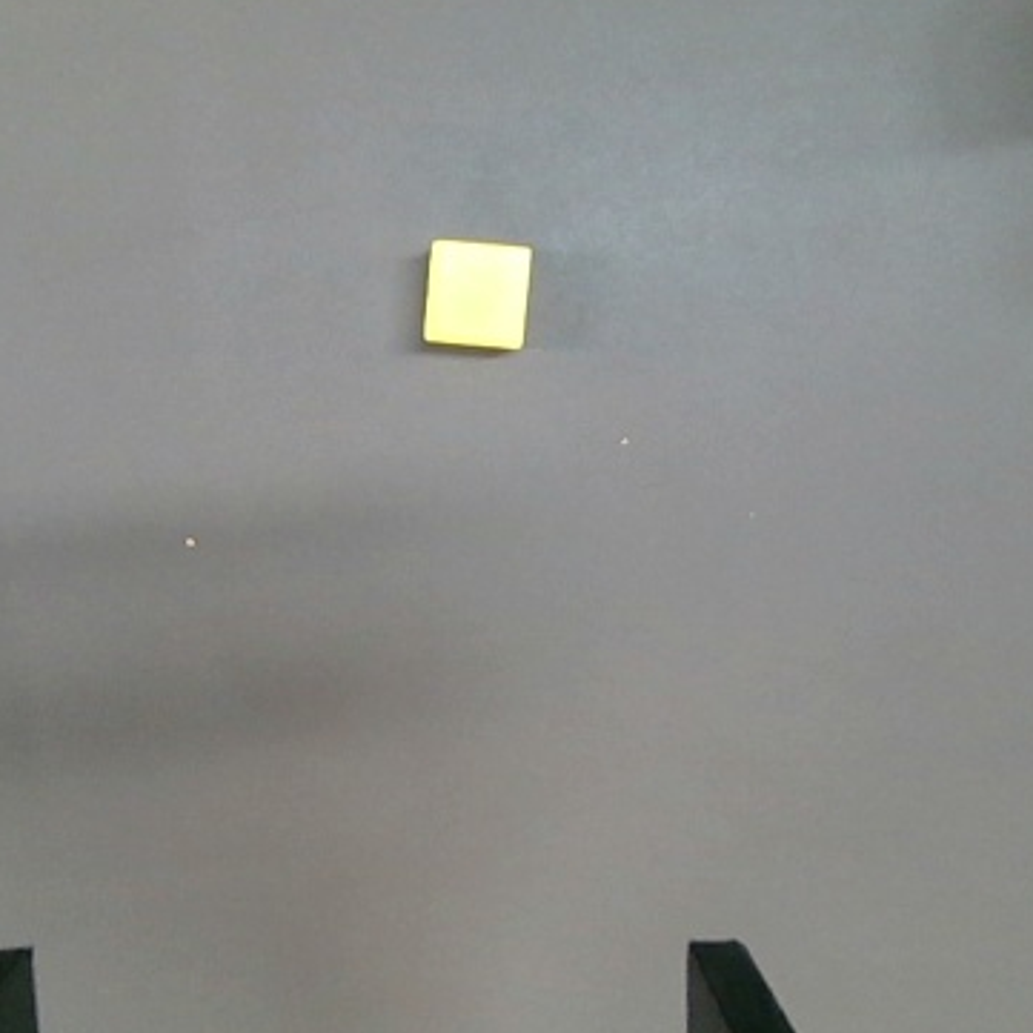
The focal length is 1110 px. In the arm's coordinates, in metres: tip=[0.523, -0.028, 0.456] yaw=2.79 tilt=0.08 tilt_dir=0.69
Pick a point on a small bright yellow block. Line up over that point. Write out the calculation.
Small bright yellow block: pixel (476, 307)
Where the gripper would land: (441, 517)
Error right in the picture ≈ 0.019 m
Error up in the picture ≈ 0.111 m
Picture right, in the arm's axes = (cos(yaw), sin(yaw)) = (cos(2.79), sin(2.79)) = (-0.939, 0.344)
Picture up, in the arm's axes = (-sin(yaw), cos(yaw)) = (-0.344, -0.939)
Move = error right × picture right + error up × picture up = 0.019 × (-0.939, 0.344) + 0.111 × (-0.344, -0.939) = (-0.056, -0.098) m
New position = tip + move = (0.523, -0.028) + (-0.056, -0.098) = (0.467, -0.126) m
Distance to move = √((-0.056)² + (-0.098)²) = 0.113 m
Lined up to begin with (within 0.02 m)? 0.113 ≥ 0.02, so no
